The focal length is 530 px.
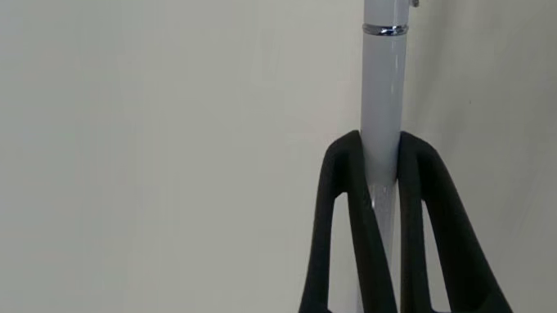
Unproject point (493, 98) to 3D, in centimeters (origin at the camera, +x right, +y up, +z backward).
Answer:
(8.4, 2.3, -19.9)

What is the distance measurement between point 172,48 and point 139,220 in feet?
0.30

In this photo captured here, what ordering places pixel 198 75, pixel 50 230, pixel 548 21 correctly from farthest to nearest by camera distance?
1. pixel 50 230
2. pixel 198 75
3. pixel 548 21

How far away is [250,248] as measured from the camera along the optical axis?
0.26 meters

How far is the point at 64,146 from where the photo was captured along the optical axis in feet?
0.92

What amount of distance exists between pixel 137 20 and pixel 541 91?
0.17 meters

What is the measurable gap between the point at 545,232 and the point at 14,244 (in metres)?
0.28

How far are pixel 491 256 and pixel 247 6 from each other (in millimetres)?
149

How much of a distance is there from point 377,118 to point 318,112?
116 millimetres

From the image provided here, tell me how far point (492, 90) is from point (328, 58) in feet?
0.22

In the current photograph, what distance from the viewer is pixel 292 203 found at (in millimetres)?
245

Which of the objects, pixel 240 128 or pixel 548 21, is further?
pixel 240 128

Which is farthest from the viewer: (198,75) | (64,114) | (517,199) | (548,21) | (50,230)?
(50,230)

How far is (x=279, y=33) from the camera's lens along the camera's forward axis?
0.725ft

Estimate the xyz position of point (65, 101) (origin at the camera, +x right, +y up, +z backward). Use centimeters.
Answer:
(-10.2, 2.6, -27.0)

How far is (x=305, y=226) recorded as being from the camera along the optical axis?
247 mm

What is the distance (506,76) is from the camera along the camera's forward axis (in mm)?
195

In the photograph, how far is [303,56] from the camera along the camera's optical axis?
0.22 meters

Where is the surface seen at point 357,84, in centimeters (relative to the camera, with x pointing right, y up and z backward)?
(3.3, 3.0, -21.6)

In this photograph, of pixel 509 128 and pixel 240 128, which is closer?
pixel 509 128

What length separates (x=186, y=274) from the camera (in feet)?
0.92

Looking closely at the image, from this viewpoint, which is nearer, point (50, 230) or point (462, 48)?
point (462, 48)

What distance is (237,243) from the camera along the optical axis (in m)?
0.26
